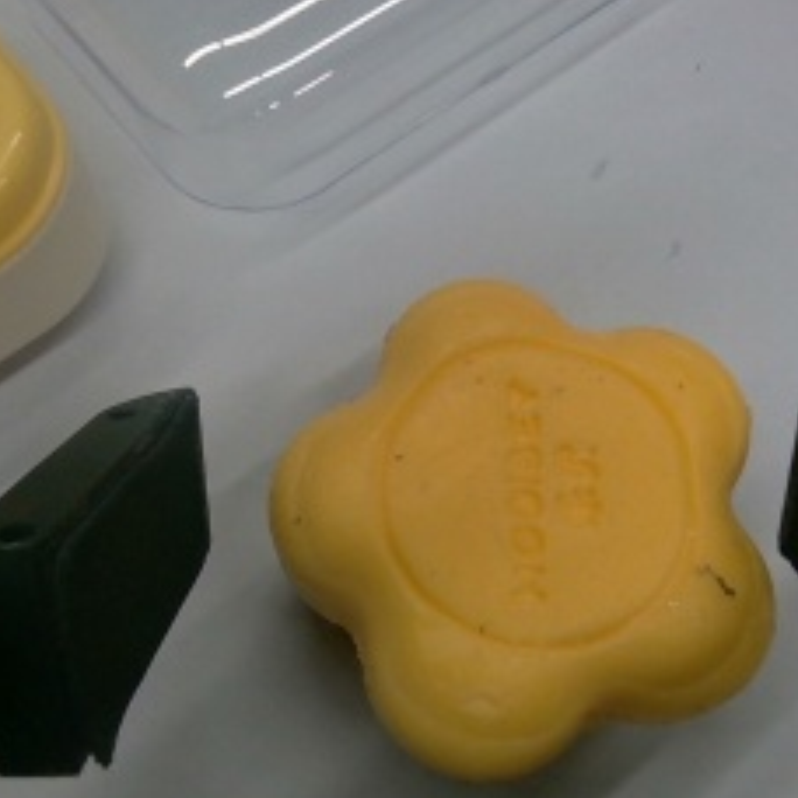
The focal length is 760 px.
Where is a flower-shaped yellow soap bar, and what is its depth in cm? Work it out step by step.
Pixel: (509, 537)
Edge pixels: (304, 593), (743, 440)
Apparent size = √((743 − 304)² + (593 − 440)²) = 465 px
Real size ≈ 5.9 cm
Depth = focal length × real size / apparent size = 760 × 5.9 / 465 = 9.6 cm
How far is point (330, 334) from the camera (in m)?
0.14
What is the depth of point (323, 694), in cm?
11.3
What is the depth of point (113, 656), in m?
0.07
